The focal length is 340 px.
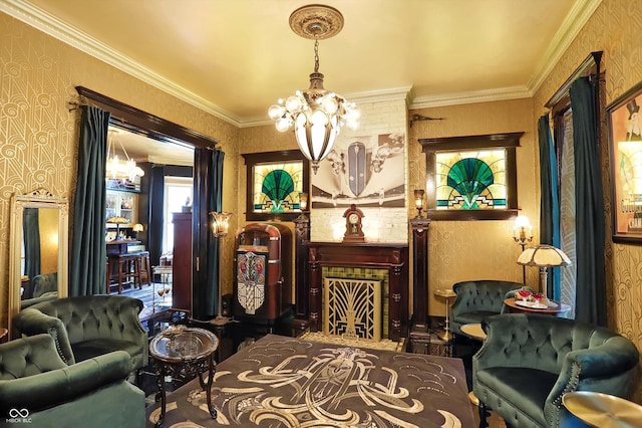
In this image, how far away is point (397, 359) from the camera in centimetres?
368

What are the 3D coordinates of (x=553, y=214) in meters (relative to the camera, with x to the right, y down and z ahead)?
(2.48, 0.01, 3.64)

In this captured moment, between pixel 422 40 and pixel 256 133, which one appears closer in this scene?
pixel 422 40

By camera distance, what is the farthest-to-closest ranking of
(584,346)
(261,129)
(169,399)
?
1. (261,129)
2. (169,399)
3. (584,346)

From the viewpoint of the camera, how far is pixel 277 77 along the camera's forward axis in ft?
14.3

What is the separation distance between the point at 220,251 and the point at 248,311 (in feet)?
3.37

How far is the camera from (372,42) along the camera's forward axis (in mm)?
3506

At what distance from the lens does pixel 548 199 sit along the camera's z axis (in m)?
3.70

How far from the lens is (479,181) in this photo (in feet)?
16.0

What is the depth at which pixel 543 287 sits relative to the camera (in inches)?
148

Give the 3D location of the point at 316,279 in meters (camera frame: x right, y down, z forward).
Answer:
(-0.07, 0.96, 4.97)

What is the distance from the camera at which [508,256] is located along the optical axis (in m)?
4.69

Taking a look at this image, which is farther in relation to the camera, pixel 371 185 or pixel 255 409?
pixel 371 185

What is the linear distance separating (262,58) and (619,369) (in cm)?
400

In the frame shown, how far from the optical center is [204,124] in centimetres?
525

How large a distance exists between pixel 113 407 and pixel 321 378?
68.7 inches

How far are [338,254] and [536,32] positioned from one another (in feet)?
11.0

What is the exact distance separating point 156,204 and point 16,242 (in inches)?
239

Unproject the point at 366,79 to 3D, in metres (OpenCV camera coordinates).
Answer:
(0.59, -1.74, 4.42)

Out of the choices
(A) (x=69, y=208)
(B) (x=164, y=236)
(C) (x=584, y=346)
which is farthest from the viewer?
(B) (x=164, y=236)

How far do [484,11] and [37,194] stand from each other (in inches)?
169

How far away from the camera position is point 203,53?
3740 mm

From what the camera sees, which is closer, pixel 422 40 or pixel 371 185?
pixel 422 40
